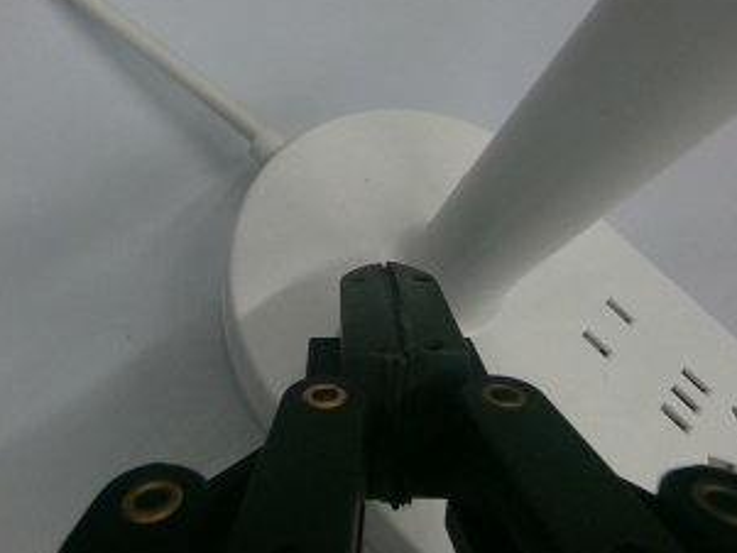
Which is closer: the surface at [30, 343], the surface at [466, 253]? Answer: surface at [466, 253]
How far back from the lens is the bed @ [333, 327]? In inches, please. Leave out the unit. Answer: bed not found
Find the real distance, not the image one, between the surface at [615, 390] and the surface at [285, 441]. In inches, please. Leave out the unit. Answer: 3.7
